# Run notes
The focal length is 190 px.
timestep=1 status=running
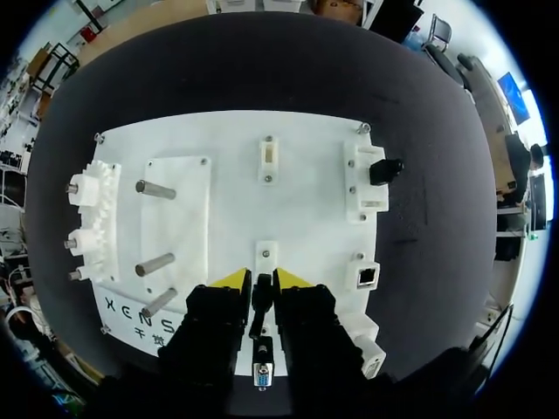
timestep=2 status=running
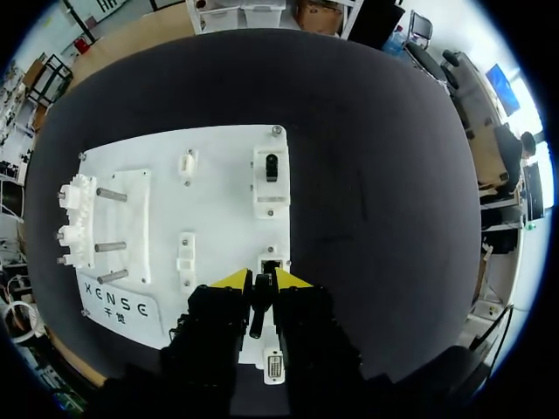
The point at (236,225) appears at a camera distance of 161 mm.
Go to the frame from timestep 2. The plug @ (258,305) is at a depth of 89 mm.
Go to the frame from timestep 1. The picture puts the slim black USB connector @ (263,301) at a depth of 89 mm.
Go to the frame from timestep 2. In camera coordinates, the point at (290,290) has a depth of 80 mm.
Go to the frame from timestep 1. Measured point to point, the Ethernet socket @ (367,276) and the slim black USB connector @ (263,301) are 84 mm apart.
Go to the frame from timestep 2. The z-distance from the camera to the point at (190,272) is 151 mm.
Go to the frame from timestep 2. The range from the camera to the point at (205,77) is 189 mm.
